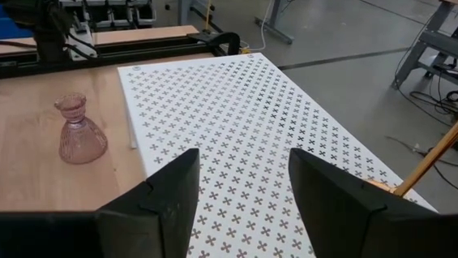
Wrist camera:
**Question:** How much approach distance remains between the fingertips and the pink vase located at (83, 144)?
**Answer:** 23.8 cm.

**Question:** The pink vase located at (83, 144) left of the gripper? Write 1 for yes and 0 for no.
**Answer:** 1

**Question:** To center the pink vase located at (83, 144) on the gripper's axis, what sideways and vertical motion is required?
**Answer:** Left by 20.3 cm, then down by 11.7 cm.

